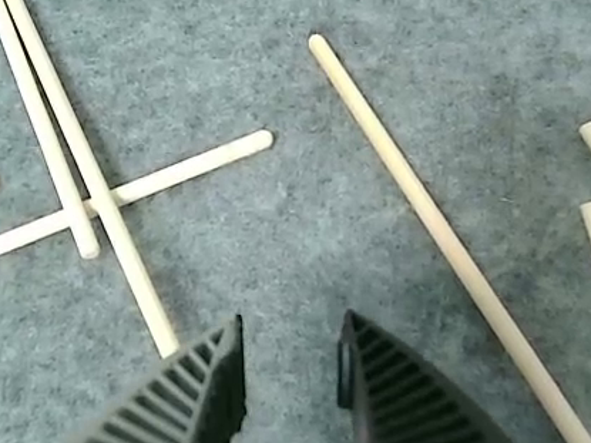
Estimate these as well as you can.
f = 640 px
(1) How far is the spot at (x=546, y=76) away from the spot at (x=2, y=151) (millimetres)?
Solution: I get 168 millimetres.
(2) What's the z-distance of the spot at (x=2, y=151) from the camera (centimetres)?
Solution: Approximately 20.4 centimetres.
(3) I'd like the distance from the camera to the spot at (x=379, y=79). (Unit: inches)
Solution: 7.7 inches, roughly.
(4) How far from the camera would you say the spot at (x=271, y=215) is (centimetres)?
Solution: Its depth is about 18.6 centimetres.
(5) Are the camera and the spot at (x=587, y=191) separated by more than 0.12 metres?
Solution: yep
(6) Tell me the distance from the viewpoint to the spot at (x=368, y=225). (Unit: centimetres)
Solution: Looks like 18.2 centimetres.
